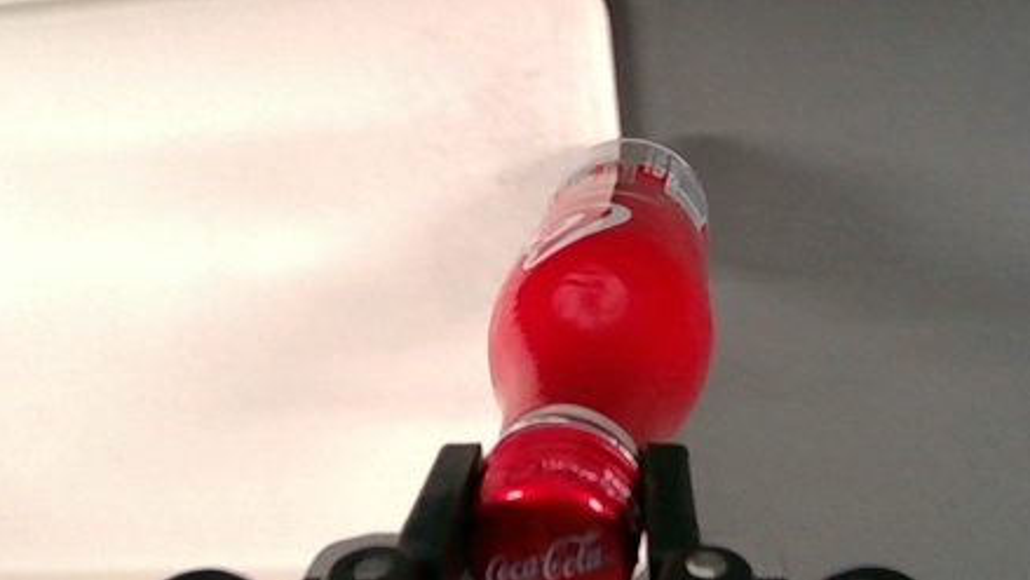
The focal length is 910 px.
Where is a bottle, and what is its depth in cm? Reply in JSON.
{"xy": [599, 344], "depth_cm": 17.8}
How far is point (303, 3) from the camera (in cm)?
34.4
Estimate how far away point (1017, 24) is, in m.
0.319
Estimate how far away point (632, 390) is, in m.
0.173
